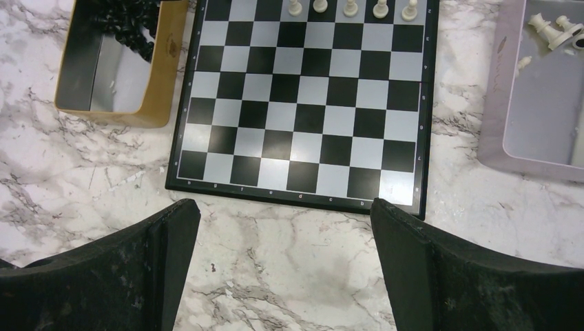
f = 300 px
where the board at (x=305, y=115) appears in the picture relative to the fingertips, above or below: Above.
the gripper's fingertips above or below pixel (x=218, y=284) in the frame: Above.
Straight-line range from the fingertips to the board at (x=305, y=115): 7.5 inches.
